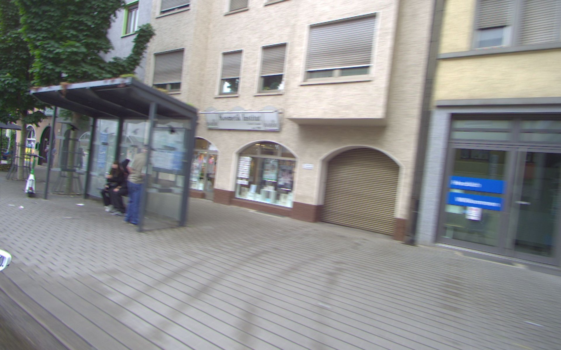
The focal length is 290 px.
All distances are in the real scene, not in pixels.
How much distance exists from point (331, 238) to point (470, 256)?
332cm

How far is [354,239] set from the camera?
7444mm

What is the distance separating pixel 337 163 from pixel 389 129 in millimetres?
1981

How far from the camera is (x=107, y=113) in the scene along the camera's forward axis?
7760 millimetres

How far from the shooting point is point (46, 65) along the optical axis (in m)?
8.66

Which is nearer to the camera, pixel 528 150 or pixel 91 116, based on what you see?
pixel 528 150

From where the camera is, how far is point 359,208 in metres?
9.10

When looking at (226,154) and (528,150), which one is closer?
(528,150)

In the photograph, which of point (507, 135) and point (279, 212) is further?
point (279, 212)

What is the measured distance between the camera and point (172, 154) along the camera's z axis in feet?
22.4

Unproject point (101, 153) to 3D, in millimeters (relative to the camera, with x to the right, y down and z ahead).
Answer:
(-10076, -1563, 16103)

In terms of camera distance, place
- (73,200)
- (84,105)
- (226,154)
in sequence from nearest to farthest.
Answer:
1. (84,105)
2. (73,200)
3. (226,154)

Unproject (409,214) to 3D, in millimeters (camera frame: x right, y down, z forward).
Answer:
(3553, 841, 7995)

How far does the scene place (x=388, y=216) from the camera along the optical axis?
28.4ft

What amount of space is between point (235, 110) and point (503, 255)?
9.11m

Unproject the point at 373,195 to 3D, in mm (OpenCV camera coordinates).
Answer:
(2833, 376, 8933)

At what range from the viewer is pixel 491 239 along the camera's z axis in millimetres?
8459

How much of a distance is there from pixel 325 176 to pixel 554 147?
568cm

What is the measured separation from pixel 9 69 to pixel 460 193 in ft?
51.4

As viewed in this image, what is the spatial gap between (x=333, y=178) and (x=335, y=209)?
101 cm

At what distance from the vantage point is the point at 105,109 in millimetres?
7681

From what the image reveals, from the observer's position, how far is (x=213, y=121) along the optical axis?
11.6 m

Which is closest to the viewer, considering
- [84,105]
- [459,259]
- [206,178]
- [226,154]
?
[459,259]
